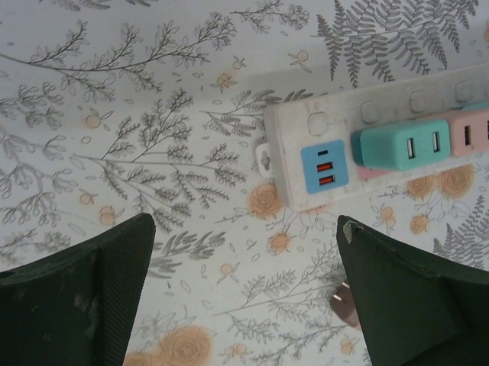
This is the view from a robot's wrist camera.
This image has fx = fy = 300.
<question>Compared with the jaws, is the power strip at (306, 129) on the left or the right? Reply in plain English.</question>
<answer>I'm going with right.</answer>
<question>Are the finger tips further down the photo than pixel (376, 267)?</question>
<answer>No.</answer>
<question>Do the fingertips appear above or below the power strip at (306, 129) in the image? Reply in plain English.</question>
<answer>In the image, the fingertips are below the power strip at (306, 129).</answer>
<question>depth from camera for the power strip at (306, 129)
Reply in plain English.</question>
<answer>It's 20.7 cm away.</answer>
